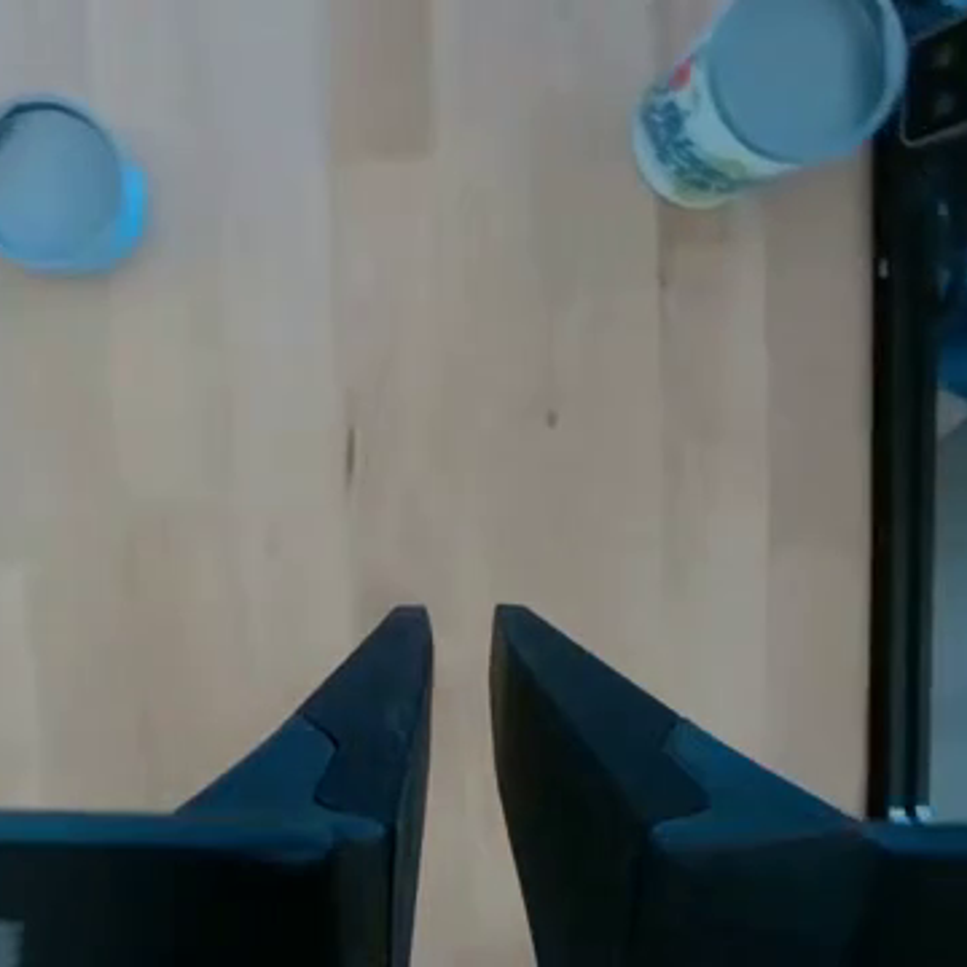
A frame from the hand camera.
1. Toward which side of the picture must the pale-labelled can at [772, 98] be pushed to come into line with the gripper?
Left
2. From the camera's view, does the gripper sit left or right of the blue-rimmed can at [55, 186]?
Right
